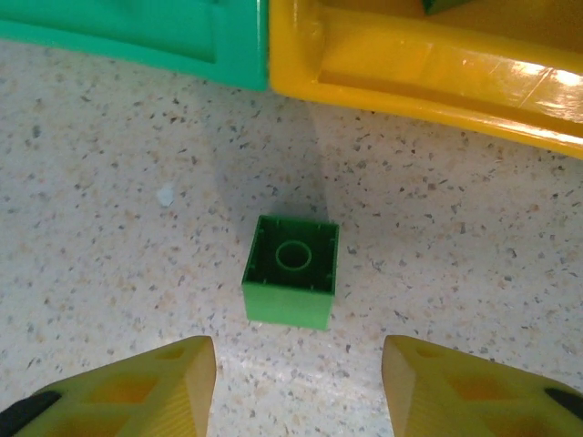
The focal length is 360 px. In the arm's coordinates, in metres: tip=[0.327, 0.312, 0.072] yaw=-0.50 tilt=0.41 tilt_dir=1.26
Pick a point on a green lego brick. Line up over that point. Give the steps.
Green lego brick: at (290, 272)
Spot straight below the gripper: (305, 315)
Error right in the picture ≈ -0.005 m
Error up in the picture ≈ 0.015 m
Picture right, in the arm's axes = (cos(yaw), sin(yaw)) = (cos(-0.50), sin(-0.50)) = (0.878, -0.479)
Picture up, in the arm's axes = (-sin(yaw), cos(yaw)) = (0.479, 0.878)
Move = error right × picture right + error up × picture up = -0.005 × (0.878, -0.479) + 0.015 × (0.479, 0.878) = (0.003, 0.016) m
Goal = tip + move = (0.327, 0.312) + (0.003, 0.016) = (0.330, 0.328) m
Distance to move = √(0.003² + 0.016²) = 0.016 m
Lined up to begin with (within 0.02 m)? 0.016 < 0.02, so yes
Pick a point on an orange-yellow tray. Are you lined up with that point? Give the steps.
Orange-yellow tray: at (493, 67)
Spot straight below the gripper: (305, 315)
Error right in the picture ≈ 0.053 m
Error up in the picture ≈ 0.076 m
Picture right, in the arm's axes = (cos(yaw), sin(yaw)) = (cos(-0.50), sin(-0.50)) = (0.878, -0.479)
Picture up, in the arm's axes = (-sin(yaw), cos(yaw)) = (0.479, 0.878)
Move = error right × picture right + error up × picture up = 0.053 × (0.878, -0.479) + 0.076 × (0.479, 0.878) = (0.083, 0.041) m
Goal = tip + move = (0.327, 0.312) + (0.083, 0.041) = (0.410, 0.353) m
Distance to move = √(0.083² + 0.041²) = 0.093 m
Lined up (within 0.02 m)? 0.093 ≥ 0.02, so no
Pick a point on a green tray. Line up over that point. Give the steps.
Green tray: at (213, 40)
Spot straight below the gripper: (305, 315)
Error right in the picture ≈ -0.026 m
Error up in the picture ≈ 0.089 m
Picture right, in the arm's axes = (cos(yaw), sin(yaw)) = (cos(-0.50), sin(-0.50)) = (0.878, -0.479)
Picture up, in the arm's axes = (-sin(yaw), cos(yaw)) = (0.479, 0.878)
Move = error right × picture right + error up × picture up = -0.026 × (0.878, -0.479) + 0.089 × (0.479, 0.878) = (0.020, 0.091) m
Goal = tip + move = (0.327, 0.312) + (0.020, 0.091) = (0.347, 0.403) m
Distance to move = √(0.020² + 0.091²) = 0.093 m
Lined up to begin with (within 0.02 m)? 0.093 ≥ 0.02, so no
